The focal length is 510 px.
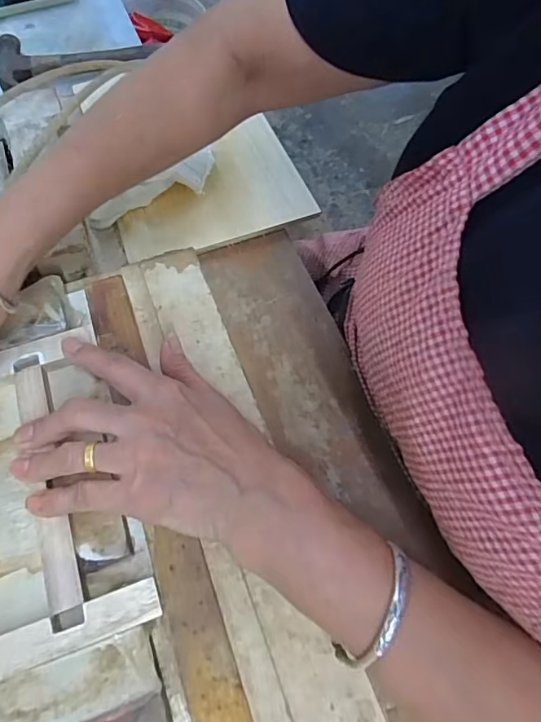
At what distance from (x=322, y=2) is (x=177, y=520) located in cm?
27.0

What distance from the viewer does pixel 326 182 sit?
1326mm

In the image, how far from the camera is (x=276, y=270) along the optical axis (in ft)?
1.407

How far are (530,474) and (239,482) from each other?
0.136 m

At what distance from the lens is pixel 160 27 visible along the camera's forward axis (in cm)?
116.6

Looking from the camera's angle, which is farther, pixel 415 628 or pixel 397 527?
pixel 397 527

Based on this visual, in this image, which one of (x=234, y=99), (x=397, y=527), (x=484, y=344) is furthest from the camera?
(x=397, y=527)

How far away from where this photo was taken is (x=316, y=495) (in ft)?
0.959

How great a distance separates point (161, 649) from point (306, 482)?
0.409ft

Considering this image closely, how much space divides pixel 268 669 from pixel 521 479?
187mm

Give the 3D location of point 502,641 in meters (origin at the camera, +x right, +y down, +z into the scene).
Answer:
(0.096, 0.115, 0.271)

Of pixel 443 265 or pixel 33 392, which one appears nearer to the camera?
pixel 443 265

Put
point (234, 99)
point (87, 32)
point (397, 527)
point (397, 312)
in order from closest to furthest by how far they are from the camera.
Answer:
point (397, 312)
point (234, 99)
point (397, 527)
point (87, 32)

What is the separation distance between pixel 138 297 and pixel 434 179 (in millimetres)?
229

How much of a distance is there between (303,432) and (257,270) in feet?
0.441

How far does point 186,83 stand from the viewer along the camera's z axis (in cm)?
26.7

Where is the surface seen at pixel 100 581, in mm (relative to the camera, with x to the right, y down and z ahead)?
(-101, 122, 315)

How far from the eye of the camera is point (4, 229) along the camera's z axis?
263 mm

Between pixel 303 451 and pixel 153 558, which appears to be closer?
pixel 153 558

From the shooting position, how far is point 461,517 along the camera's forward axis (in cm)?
25.7

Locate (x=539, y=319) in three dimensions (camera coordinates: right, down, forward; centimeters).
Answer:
(9.4, -1.9, 20.1)

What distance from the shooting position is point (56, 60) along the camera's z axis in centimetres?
47.5

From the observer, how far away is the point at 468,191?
219 millimetres
